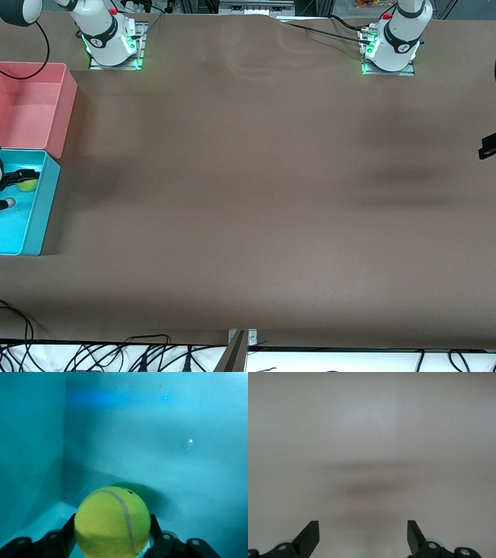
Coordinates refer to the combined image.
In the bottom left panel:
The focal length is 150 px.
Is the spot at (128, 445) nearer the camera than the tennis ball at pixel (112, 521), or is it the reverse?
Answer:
tennis ball at pixel (112, 521)
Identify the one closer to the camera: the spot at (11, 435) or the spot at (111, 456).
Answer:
spot at (11, 435)
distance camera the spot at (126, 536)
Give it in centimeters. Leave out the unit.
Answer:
11.0
